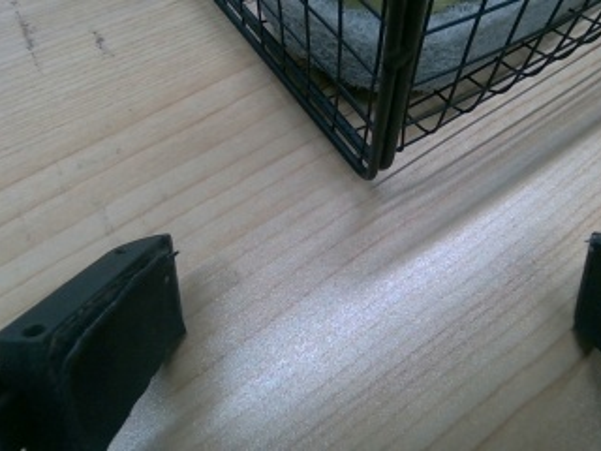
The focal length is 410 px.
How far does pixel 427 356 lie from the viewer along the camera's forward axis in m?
0.095

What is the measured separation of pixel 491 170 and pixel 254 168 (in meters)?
0.070

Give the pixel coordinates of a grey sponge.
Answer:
(425,47)

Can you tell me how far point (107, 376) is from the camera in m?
0.064

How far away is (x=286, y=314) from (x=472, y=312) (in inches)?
1.83

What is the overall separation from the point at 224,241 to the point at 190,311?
0.020 metres

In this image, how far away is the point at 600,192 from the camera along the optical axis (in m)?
0.110

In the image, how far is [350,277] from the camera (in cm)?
10.6

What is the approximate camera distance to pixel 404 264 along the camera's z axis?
106mm

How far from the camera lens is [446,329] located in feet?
0.320

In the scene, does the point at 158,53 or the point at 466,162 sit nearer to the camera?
the point at 466,162

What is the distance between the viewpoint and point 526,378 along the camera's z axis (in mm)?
91

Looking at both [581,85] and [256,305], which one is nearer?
[256,305]

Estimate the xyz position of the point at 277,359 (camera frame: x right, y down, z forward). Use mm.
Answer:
(-5, 32, 98)

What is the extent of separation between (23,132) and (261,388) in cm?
11.0

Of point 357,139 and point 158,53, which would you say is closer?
point 357,139

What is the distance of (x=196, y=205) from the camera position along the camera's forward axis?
0.119 metres

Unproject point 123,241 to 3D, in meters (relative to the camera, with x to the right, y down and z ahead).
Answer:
(-0.048, 0.004, 0.115)
